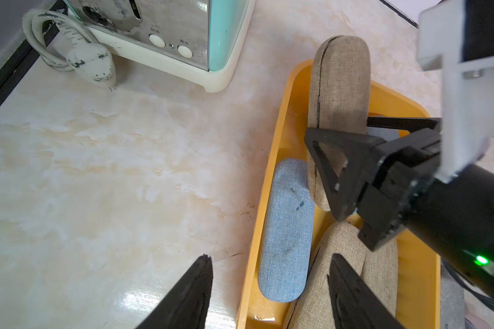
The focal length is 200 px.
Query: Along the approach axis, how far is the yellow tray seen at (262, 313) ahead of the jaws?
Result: 0.073 meters.
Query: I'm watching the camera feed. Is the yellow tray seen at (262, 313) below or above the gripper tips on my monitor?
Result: Below.
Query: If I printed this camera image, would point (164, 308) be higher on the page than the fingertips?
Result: No.
